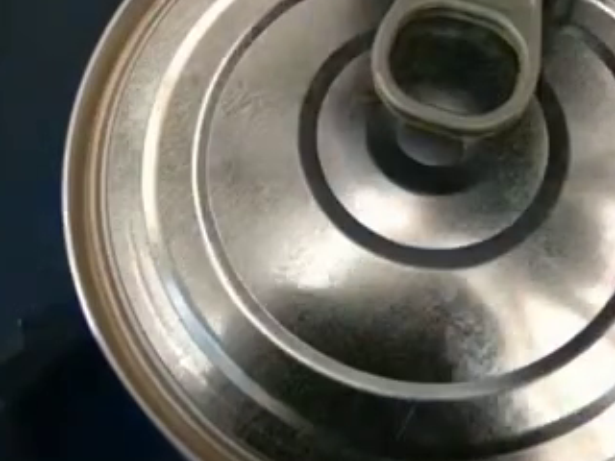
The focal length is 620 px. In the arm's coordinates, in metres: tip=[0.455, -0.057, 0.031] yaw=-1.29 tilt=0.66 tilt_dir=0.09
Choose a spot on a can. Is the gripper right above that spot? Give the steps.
Can: at (431, 196)
Where the gripper would land: (407, 273)
Offset right in the image: about -0.004 m
Offset up in the image: about 0.005 m
Image right, in the arm's axes = (cos(yaw), sin(yaw)) = (cos(-1.29), sin(-1.29)) = (0.277, -0.961)
Image up, in the arm's axes = (-sin(yaw), cos(yaw)) = (0.961, 0.277)
Move = offset right * image right + offset up * image up = -0.004 * (0.277, -0.961) + 0.005 * (0.961, 0.277) = (0.004, 0.005) m
Goal = tip + move = (0.455, -0.057) + (0.004, 0.005) = (0.459, -0.052) m
Distance to move = sqrt(0.004^2 + 0.005^2) = 0.006 m
Lined up (within 0.02 m)? 0.006 < 0.02, so yes
